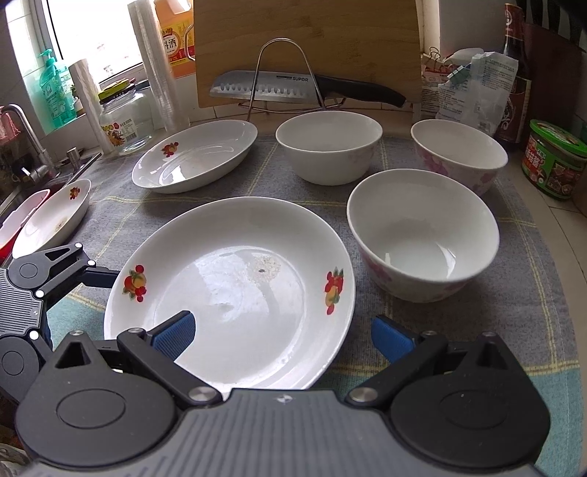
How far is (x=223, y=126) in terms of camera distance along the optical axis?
38.0 cm

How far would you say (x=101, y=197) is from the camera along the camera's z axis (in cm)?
35.9

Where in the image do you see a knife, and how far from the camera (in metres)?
(293, 88), 0.347 metres

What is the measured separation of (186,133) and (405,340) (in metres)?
0.425

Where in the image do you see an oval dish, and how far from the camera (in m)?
(194, 155), 0.374 m

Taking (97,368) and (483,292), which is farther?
(483,292)

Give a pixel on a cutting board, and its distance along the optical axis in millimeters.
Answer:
[307,40], 309 millimeters

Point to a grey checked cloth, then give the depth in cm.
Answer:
(458,323), 15.9 cm

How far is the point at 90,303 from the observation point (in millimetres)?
221

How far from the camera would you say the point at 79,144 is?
1.989 feet

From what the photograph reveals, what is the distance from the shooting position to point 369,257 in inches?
5.91

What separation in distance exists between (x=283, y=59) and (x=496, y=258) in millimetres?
371

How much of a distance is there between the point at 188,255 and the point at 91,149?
66.8cm

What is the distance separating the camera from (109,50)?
51.4 centimetres

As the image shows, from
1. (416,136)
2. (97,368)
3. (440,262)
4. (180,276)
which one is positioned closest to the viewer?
(97,368)

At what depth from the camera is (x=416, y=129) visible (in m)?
0.247

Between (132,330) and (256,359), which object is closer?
(132,330)

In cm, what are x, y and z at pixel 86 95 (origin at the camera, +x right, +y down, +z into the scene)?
(-43.9, -34.7, 41.1)

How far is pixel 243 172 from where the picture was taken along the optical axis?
32.5cm

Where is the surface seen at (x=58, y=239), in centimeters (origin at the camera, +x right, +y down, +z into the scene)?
(-30.2, -1.7, 27.2)

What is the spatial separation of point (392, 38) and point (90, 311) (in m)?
0.503

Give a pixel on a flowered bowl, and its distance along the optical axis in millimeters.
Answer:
[422, 234], 202 millimeters
